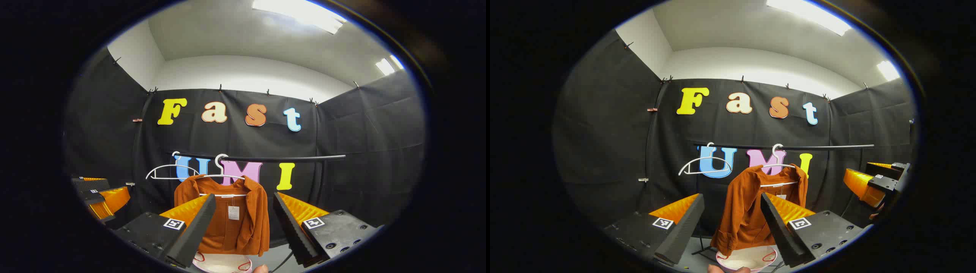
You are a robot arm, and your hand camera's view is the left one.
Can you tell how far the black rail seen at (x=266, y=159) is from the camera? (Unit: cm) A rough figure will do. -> 35
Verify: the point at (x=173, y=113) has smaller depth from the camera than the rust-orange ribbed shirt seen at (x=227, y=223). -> nope
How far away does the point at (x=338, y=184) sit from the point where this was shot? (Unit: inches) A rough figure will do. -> 30
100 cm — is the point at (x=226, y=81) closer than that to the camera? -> nope
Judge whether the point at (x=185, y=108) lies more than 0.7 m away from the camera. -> yep
